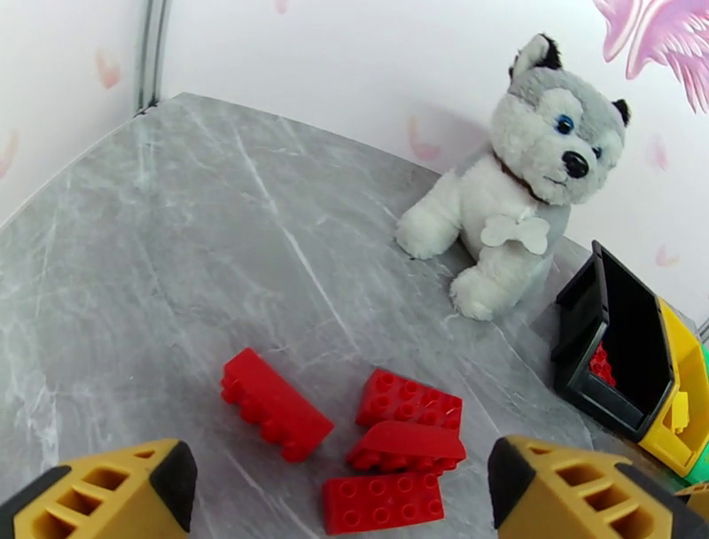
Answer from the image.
Question: Which is further into the scene, point (621, 294) or the domed brick at (407, 445)?
Answer: Point (621, 294)

Question: Which one is closer up, point (146, 81) or point (510, 355)?
Answer: Point (510, 355)

Question: how far away is point (245, 180) from the camera in this shot
In inches, please.
Answer: Approx. 13.7 in

Question: how far is point (245, 180) from the domed brick at (407, 445) in real life
In inches, please.
Answer: Approx. 11.1 in

Question: Give me the range from the camera to point (234, 457). In inches, please.
Answer: Approx. 7.1 in

Question: Estimate the true distance between point (36, 177) and point (621, 294). In inches, please.
Answer: Approx. 27.6 in

Question: If you stretched a string from point (636, 230) straight to point (510, 355), how long would it be in inches?
Answer: Approx. 15.3 in

